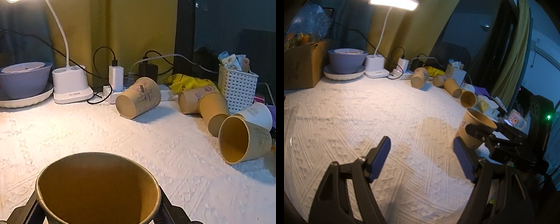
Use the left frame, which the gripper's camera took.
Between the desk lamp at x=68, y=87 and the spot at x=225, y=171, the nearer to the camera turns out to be the spot at x=225, y=171.
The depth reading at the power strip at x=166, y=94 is 49.7 cm.
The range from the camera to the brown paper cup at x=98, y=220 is 12.4 cm.
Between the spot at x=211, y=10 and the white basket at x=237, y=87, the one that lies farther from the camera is the spot at x=211, y=10.
